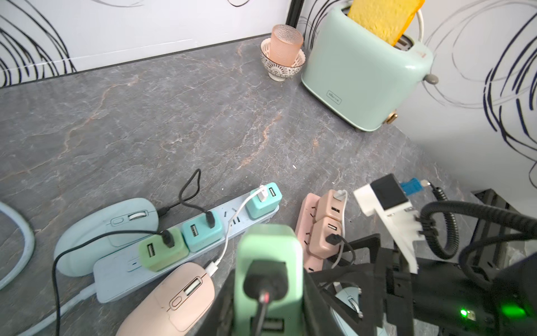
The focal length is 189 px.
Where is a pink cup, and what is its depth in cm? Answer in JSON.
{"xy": [286, 44], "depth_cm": 41.5}
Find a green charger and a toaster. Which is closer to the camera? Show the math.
Green charger: at (268, 250), depth ~ 7.3 cm
Toaster: at (357, 78), depth ~ 38.7 cm
Depths: 7.3 < 38.7
Closer to the camera: green charger
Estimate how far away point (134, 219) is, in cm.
23.7
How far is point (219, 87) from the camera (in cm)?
43.3
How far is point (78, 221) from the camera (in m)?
0.22
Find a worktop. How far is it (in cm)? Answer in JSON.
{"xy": [174, 115], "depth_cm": 36.5}
